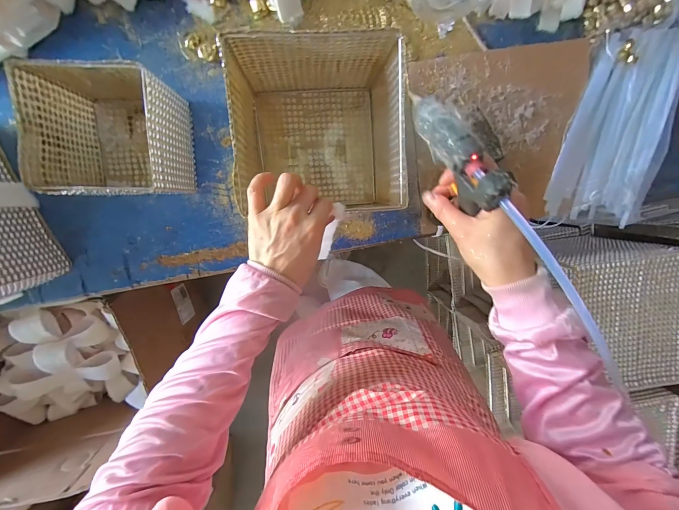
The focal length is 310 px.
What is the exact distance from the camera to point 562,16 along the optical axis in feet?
1.912

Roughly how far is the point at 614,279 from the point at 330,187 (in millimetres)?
566

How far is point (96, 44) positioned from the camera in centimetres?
53.7

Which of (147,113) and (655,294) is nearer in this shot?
(147,113)

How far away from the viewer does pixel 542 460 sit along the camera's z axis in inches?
9.93

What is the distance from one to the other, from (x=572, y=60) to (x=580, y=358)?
597 mm

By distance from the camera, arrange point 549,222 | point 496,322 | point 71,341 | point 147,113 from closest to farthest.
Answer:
point 496,322 < point 147,113 < point 549,222 < point 71,341

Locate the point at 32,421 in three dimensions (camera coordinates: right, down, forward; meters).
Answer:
(-1.118, 0.606, 1.141)

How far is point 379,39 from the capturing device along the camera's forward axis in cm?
38.4

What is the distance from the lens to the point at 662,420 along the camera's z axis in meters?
0.670

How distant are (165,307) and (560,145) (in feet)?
3.684

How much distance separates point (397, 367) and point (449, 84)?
499 millimetres

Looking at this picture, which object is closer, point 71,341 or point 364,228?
point 364,228

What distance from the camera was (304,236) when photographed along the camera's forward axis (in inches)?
12.76

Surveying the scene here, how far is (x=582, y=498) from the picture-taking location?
215 millimetres

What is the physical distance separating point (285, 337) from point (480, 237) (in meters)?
0.697

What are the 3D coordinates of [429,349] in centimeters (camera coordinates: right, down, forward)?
(15.4, 16.2, 53.8)

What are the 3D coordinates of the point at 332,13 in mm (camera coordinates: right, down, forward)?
(-12, -425, 551)

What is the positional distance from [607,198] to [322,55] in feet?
1.998

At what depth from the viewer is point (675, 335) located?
63.8cm

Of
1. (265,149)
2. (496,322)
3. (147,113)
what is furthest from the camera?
(265,149)

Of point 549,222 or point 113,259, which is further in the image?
point 549,222

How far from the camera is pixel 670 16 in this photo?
22.23 inches
